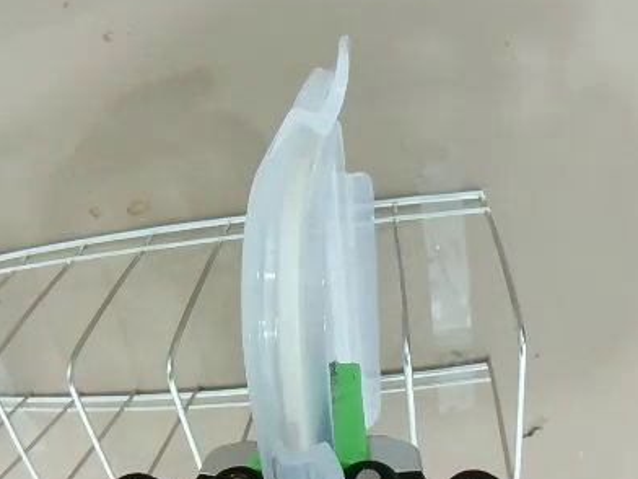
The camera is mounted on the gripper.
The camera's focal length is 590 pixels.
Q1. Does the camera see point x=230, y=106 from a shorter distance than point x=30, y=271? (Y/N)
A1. Y.

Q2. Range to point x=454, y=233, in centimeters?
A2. ~25.0 centimetres.

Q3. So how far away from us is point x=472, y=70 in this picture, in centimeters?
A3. ~22.4 centimetres.

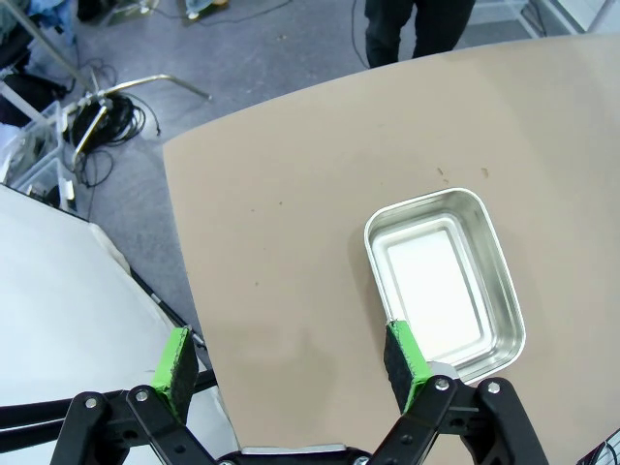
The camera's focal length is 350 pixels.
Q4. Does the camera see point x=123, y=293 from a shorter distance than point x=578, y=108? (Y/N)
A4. N.

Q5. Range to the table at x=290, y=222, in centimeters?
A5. ~40.5 centimetres.

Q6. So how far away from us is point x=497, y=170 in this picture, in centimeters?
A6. ~38.9 centimetres.

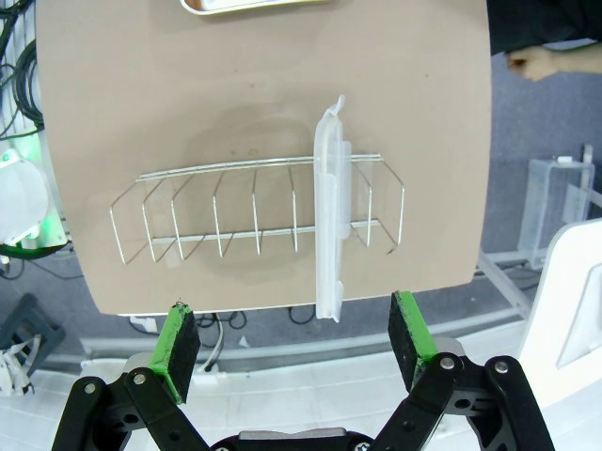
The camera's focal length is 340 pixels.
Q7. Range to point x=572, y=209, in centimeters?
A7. ~139.7 centimetres.

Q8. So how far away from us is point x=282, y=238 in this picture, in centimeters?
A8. ~44.0 centimetres.

